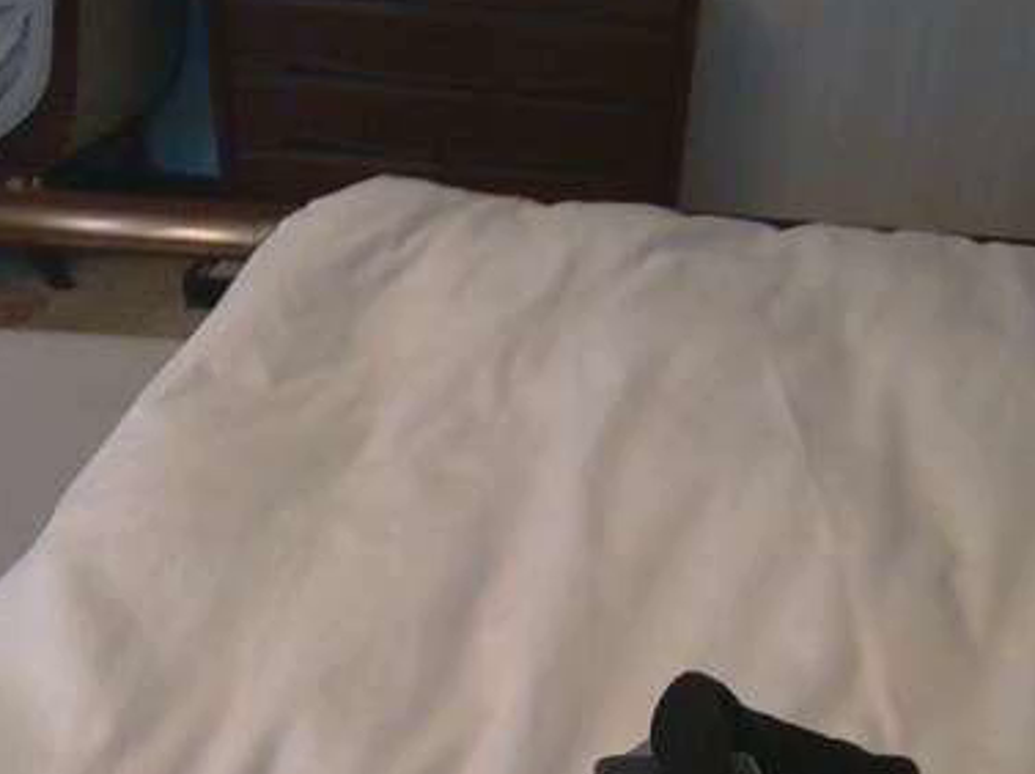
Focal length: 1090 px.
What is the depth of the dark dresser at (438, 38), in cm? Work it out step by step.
Actual size ≈ 113.5 cm
Edge pixels: (208, 37), (692, 41)
Size in the image = sqrt((692 - 208)^2 + (41 - 37)^2) = 484 px
Depth = focal length * actual size / size in the image = 1090 * 113.5 / 484 = 255.6 cm
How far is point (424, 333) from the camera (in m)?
0.942
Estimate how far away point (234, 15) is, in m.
2.504
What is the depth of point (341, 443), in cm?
75.9
